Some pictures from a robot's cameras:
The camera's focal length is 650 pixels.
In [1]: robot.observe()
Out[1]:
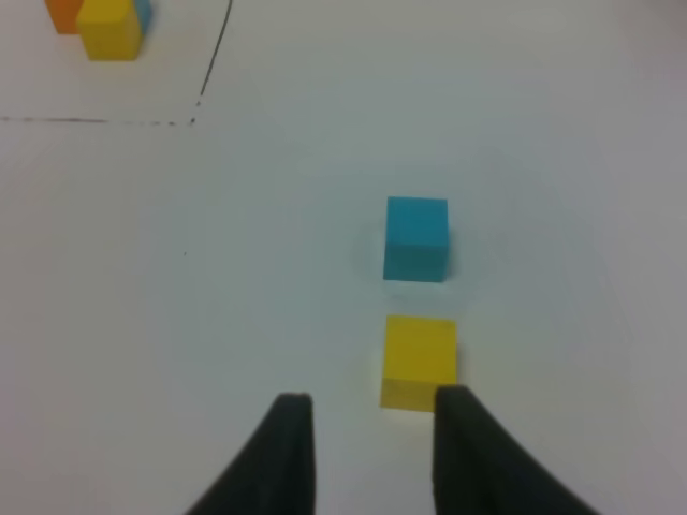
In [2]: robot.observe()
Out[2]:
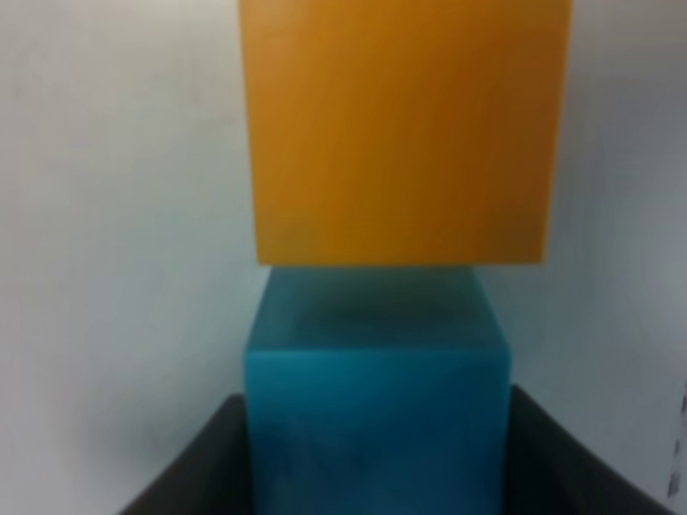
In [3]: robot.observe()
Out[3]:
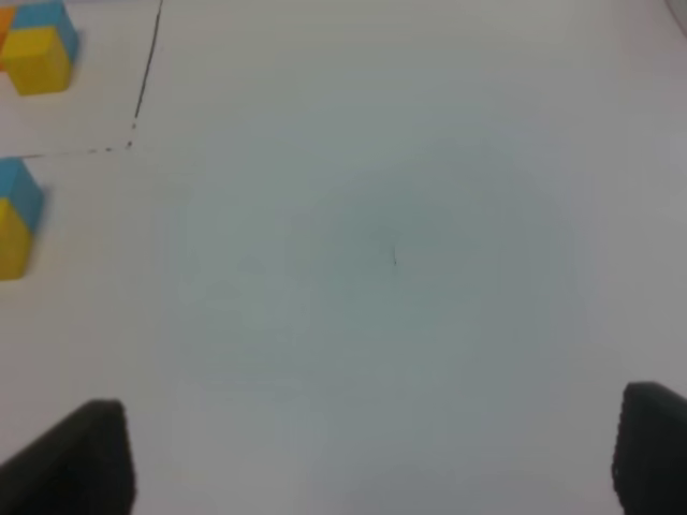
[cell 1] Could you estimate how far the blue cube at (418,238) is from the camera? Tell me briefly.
The camera is 40.3 cm from the blue cube at (418,238).

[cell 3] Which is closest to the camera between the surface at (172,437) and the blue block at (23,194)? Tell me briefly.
The surface at (172,437), I think.

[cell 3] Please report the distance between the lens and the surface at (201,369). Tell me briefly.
Roughly 38.8 cm from the viewpoint.

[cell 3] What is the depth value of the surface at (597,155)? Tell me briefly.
Roughly 48.4 cm from the viewpoint.

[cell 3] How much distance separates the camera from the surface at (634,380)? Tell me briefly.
Roughly 37.0 cm from the viewpoint.

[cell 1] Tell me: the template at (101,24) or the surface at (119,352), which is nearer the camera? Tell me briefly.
Closer: the surface at (119,352)

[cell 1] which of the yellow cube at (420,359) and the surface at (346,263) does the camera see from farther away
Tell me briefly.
It would be the surface at (346,263).

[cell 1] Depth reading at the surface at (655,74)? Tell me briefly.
Depth: 56.1 cm.

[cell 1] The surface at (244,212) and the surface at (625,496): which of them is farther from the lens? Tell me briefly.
The surface at (244,212) lies farther out.

